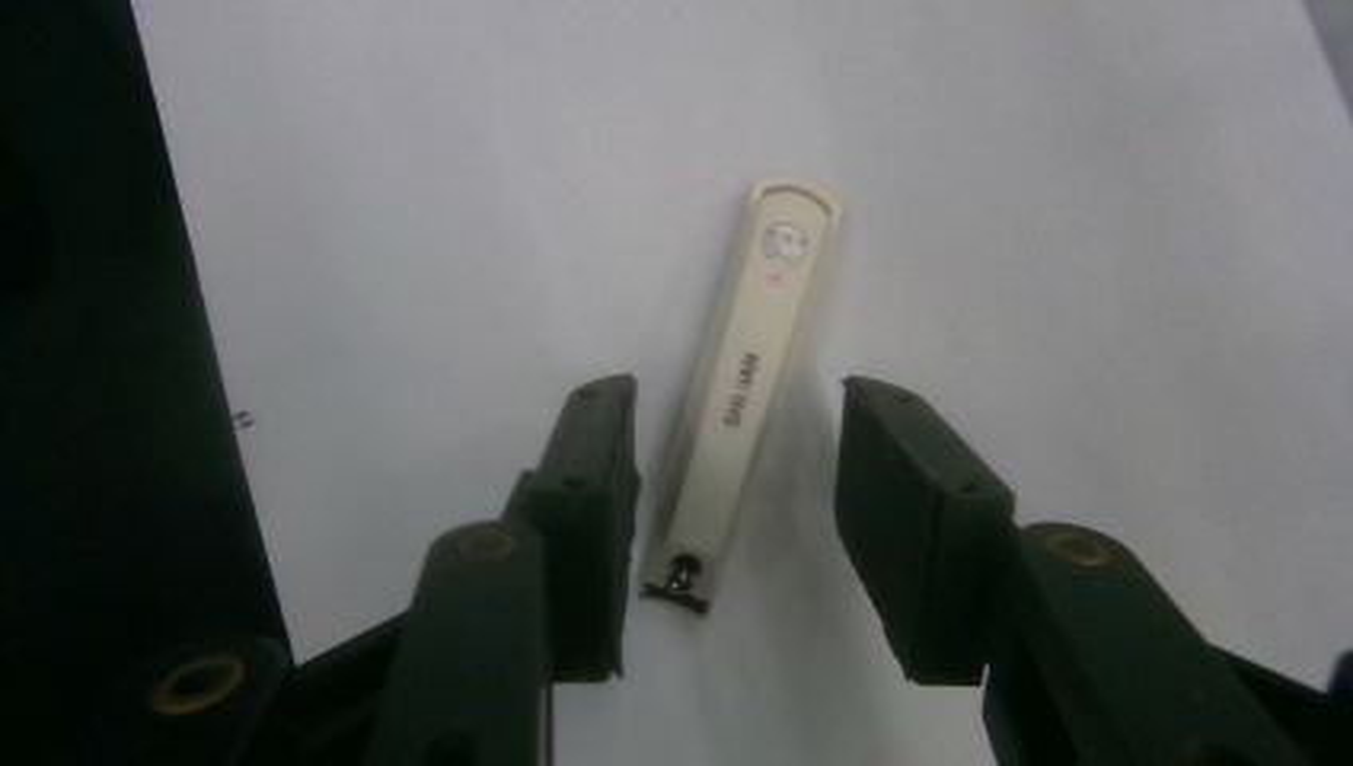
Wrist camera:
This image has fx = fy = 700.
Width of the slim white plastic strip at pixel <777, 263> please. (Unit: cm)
Roughly 1.3 centimetres.
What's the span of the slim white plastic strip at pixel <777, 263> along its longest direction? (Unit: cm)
Best guess, 7.2 centimetres.
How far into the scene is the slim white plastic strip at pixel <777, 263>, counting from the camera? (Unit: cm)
11.6 centimetres or so.
